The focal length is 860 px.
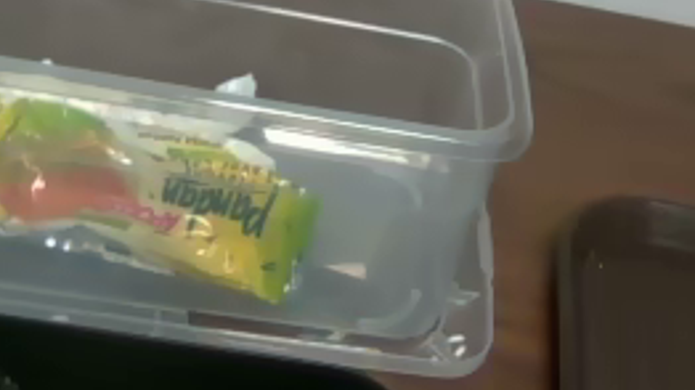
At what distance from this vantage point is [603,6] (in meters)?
0.600

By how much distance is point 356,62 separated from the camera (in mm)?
380

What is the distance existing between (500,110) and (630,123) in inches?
8.81

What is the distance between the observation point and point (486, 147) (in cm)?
25.5

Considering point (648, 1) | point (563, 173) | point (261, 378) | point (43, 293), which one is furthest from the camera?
point (648, 1)

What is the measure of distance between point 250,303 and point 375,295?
0.044 meters

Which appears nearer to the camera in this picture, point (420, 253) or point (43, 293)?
point (420, 253)

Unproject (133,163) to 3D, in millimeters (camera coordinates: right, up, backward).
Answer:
(-66, 10, -274)

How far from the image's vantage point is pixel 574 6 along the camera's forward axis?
1.952ft

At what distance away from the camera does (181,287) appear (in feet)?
1.017

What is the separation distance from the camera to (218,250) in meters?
0.295

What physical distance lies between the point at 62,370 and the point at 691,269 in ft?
0.856

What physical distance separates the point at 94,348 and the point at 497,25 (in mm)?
183

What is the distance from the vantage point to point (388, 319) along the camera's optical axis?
310 mm

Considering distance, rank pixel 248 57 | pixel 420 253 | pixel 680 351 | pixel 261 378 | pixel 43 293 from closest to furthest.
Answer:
pixel 261 378
pixel 420 253
pixel 43 293
pixel 680 351
pixel 248 57

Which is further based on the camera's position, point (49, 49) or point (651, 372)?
point (49, 49)

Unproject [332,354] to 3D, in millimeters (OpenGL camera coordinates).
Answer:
(-4, -55, -312)

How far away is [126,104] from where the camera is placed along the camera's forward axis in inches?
10.14

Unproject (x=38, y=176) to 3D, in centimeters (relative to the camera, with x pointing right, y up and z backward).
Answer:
(-9.8, 0.7, -28.3)

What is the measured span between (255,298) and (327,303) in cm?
2.5

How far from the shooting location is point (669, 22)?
59.6cm

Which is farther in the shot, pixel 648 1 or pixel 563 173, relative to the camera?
pixel 648 1

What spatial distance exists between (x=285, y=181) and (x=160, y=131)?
40 mm
